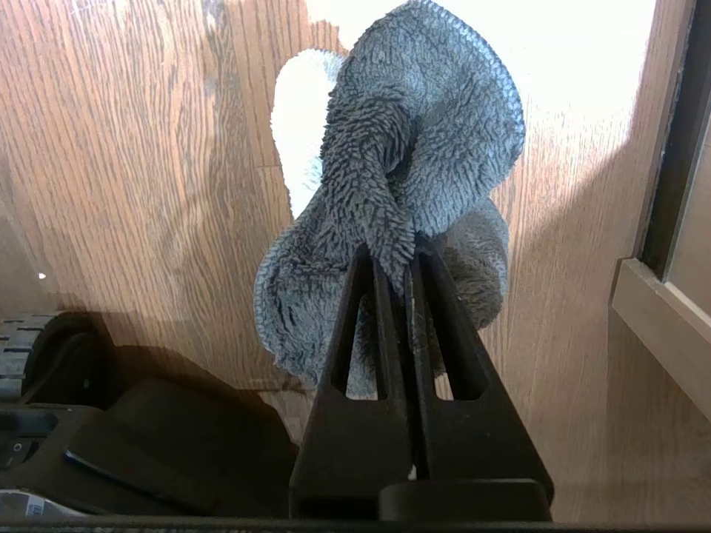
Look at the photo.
How far does the spot at (169, 436) lie from the point of view of this shot?
A) 715 millimeters
B) 426 millimeters
C) 1201 millimeters
D) 254 millimeters
B
what is distance of the spot at (686, 193) to the camera
A) 193 millimeters
B) 395 millimeters
C) 276 millimeters
D) 566 millimeters
B
Estimate depth: the spot at (109, 74).
A) 255 millimeters
B) 406 millimeters
C) 644 millimeters
D) 1023 millimeters
B
What's the distance to the spot at (112, 420) from the camera position?
A) 108 millimeters
B) 362 millimeters
C) 197 millimeters
D) 662 millimeters
B
I want to know how far the spot at (526, 210) is from the camera.
A) 787 millimeters
B) 470 millimeters
C) 1318 millimeters
B
At what distance from the camera does the spot at (7, 237) appear?
A) 475 millimeters
B) 1133 millimeters
C) 734 millimeters
A
depth from camera for the spot at (87, 246)
A) 279 millimeters
B) 480 millimeters
C) 163 millimeters
D) 823 millimeters
B
